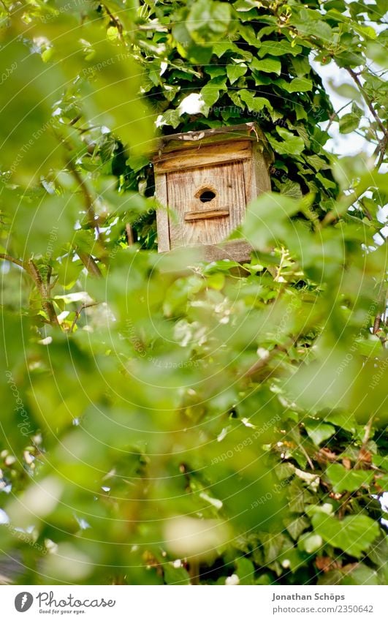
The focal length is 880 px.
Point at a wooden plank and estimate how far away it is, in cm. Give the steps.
Pixel: (212, 136)
Endpoints: (158, 142), (261, 130)
Apparent size = √((261 − 158)² + (142 − 130)²) = 104 px
Real size ≈ 23.5 cm
Depth = focal length × real size / apparent size = 880 × 23.5 / 104 = 198.8 cm
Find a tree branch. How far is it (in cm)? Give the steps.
Pixel: (42, 292)
Endpoints: (29, 260), (58, 327)
Apparent size = √((58 − 29)² + (327 − 260)²) = 73 px
Real size ≈ 11.2 cm
Depth = focal length × real size / apparent size = 880 × 11.2 / 73 = 135.0 cm
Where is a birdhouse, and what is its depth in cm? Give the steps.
Pixel: (210, 187)
Endpoints: (185, 246), (234, 126)
Apparent size = √((234 − 185)² + (246 − 126)²) = 130 px
Real size ≈ 29.8 cm
Depth = focal length × real size / apparent size = 880 × 29.8 / 130 = 201.7 cm
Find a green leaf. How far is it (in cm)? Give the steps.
Pixel: (347, 532)
Endpoints: (313, 525), (375, 537)
Apparent size = √((375 − 313)² + (537 − 525)²) = 63 px
Real size ≈ 9.2 cm
Depth = focal length × real size / apparent size = 880 × 9.2 / 63 = 128.5 cm
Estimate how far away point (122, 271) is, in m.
1.100
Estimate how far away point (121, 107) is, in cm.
102.7
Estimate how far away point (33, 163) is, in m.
1.060
